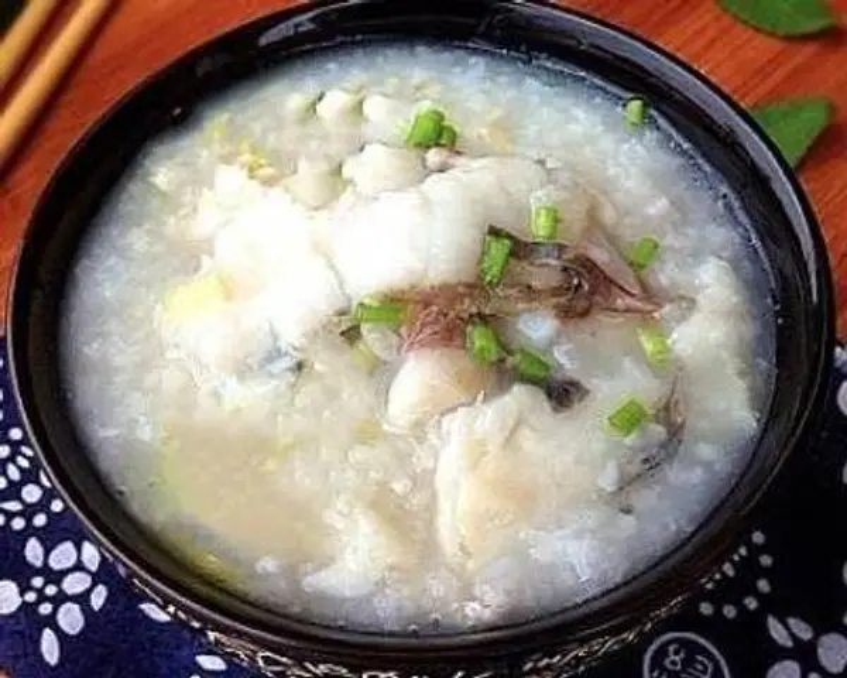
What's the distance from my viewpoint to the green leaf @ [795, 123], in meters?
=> It's roughly 0.666 m from the lens.
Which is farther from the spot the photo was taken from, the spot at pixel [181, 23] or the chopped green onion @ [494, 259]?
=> The spot at pixel [181, 23] is more distant.
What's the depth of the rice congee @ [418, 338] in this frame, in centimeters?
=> Somewhere near 53.6 cm.
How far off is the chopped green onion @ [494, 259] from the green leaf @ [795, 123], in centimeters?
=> It's about 15.2 cm.
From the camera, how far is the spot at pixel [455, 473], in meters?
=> 0.528 m or so.
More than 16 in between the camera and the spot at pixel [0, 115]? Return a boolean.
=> true
